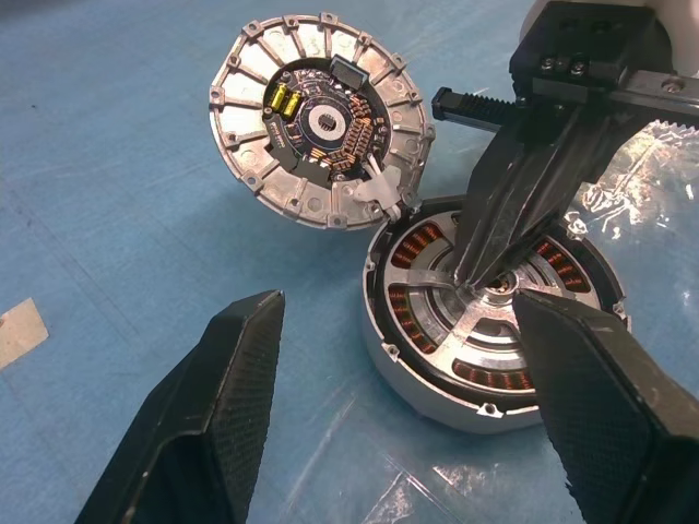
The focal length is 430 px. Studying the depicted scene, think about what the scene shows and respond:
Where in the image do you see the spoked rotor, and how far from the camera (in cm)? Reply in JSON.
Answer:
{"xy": [481, 329], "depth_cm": 14.9}

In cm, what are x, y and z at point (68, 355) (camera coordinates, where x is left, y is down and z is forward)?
(11.8, 3.8, 17.7)

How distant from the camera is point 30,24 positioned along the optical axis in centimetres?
34.9

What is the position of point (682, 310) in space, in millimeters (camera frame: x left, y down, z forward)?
(-151, 22, 195)

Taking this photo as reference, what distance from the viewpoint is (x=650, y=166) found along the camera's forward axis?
0.253 meters

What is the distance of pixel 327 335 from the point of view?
0.602 feet

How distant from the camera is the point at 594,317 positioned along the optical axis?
0.080 m

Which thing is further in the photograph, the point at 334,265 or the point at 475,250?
the point at 334,265

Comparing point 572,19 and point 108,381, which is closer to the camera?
point 572,19

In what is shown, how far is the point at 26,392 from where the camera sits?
167mm

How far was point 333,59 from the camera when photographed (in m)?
0.178

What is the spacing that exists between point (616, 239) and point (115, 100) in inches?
12.52

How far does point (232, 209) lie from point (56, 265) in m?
0.088

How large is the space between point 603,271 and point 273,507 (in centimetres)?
14.5

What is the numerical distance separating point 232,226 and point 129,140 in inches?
4.05

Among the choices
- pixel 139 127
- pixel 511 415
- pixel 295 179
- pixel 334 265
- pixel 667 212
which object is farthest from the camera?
pixel 139 127

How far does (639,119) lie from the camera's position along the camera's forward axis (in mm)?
147

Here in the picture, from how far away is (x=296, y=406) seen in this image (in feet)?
0.544

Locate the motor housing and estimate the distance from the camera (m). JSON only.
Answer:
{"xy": [382, 348], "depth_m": 0.144}
